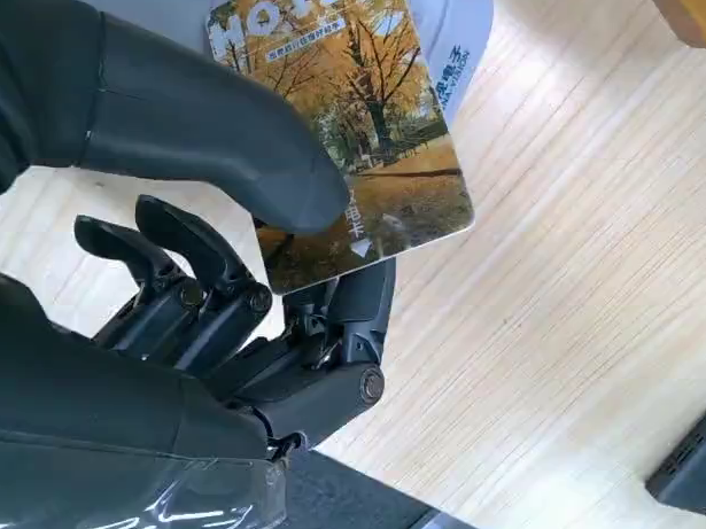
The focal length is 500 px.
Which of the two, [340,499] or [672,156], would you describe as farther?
[340,499]

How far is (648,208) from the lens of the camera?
238mm

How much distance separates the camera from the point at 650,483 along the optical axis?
33.3 centimetres

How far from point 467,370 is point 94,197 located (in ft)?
0.633

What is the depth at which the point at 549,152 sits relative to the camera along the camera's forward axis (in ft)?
0.703

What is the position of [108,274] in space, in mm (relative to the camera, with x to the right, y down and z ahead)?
(-99, 4, 197)

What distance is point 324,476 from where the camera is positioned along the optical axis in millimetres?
1338

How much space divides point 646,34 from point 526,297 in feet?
0.399

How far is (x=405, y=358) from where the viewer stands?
250 millimetres

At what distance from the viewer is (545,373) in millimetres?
274

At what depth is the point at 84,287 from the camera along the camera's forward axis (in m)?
0.197

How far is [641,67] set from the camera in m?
0.205

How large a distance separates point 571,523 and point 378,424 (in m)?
0.180

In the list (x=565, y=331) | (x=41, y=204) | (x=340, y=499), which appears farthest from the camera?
(x=340, y=499)

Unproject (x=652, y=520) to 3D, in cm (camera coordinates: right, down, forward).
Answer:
(21.5, 18.4, 35.6)

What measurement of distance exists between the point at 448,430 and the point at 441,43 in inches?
7.93

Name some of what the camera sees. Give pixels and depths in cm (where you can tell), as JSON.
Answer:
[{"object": "white sensor", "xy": [459, 40], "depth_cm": 17.9}, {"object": "card", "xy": [357, 121]}]
